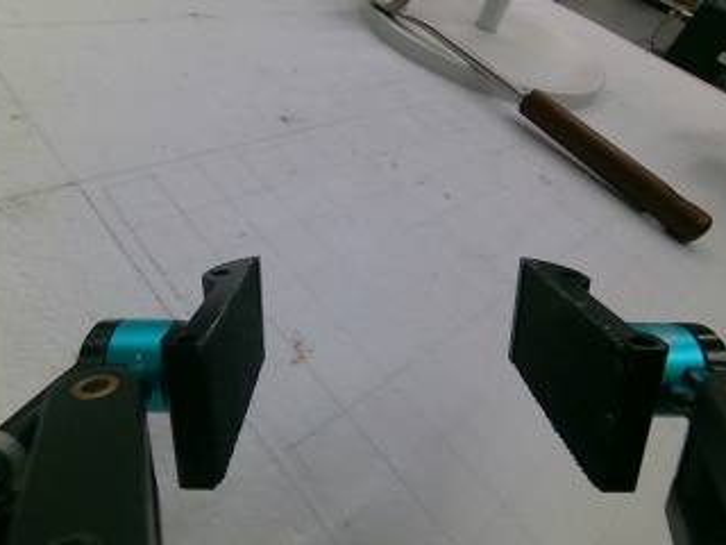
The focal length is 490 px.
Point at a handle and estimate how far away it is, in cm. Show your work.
Position in the image: (688, 221)
Endpoints: (522, 99), (701, 234)
Span in the image = √((701 - 522)² + (234 - 99)²) = 224 px
Actual span ≈ 12.7 cm
Distance = focal length · actual span / span in the image = 490 · 12.7 / 224 = 27.8 cm
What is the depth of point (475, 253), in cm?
21.7
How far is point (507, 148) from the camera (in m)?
0.298
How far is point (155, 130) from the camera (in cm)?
21.9
